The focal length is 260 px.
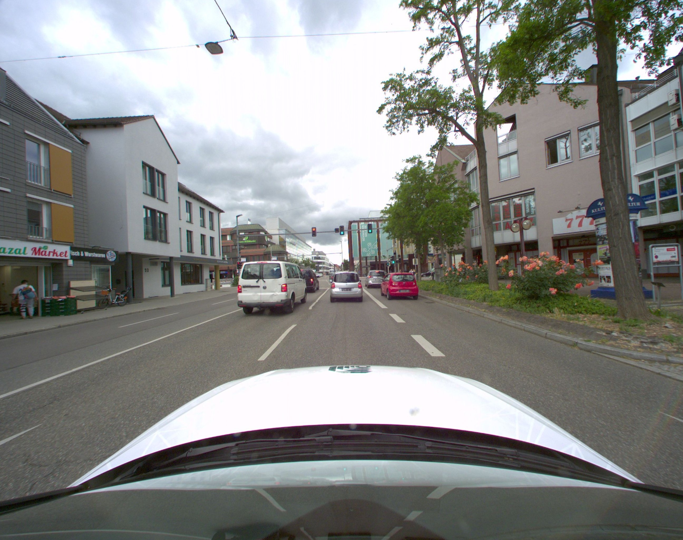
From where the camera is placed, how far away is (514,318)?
721cm

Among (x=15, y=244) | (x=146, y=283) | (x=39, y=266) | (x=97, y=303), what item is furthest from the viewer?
(x=146, y=283)

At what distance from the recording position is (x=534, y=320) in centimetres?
652

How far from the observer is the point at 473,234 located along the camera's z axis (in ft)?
83.6

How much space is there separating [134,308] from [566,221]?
95.3 ft

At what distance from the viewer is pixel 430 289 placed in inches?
624

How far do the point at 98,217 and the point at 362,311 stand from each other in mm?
18640

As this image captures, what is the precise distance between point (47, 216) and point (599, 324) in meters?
21.3

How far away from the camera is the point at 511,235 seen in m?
21.5

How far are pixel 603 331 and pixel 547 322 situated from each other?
1173 mm

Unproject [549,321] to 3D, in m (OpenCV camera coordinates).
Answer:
(4.92, 1.25, 6.19)

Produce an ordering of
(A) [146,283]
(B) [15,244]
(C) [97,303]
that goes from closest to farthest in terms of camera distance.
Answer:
(B) [15,244] → (C) [97,303] → (A) [146,283]

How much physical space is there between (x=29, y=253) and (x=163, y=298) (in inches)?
419

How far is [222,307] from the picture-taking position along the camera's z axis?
1269 cm

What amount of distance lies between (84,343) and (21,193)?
1031 centimetres

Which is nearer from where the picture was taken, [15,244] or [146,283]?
[15,244]

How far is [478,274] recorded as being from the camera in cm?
1379

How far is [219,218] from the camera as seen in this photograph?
34407 millimetres

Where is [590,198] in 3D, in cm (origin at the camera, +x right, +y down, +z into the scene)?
(1692, -480, 1774)

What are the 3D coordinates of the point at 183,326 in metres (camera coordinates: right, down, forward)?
(-5.04, 1.77, 7.92)

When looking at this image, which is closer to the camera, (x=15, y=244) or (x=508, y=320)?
(x=508, y=320)

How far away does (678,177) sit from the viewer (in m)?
16.1
